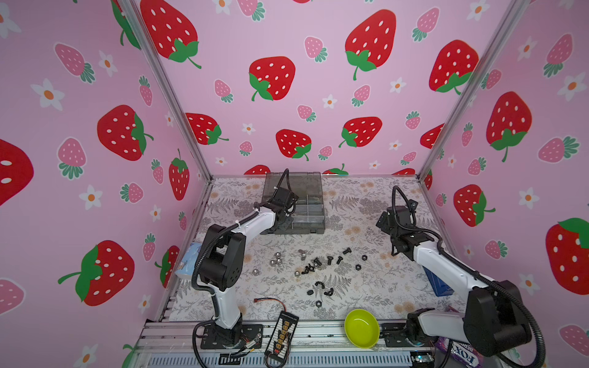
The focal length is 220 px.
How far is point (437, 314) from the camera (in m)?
0.609
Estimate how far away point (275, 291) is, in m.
0.854
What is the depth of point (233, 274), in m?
0.516
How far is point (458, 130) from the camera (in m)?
0.983
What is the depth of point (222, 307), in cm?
58.0
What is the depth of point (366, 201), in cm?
113.3
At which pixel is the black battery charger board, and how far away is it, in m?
(282, 334), 0.737 m
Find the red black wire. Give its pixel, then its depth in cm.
(255, 300), 83.2 cm
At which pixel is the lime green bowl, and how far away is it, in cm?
(362, 328), 76.6 cm
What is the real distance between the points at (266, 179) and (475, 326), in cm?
99.5
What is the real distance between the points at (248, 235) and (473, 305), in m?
0.501
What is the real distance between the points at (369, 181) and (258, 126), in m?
0.641
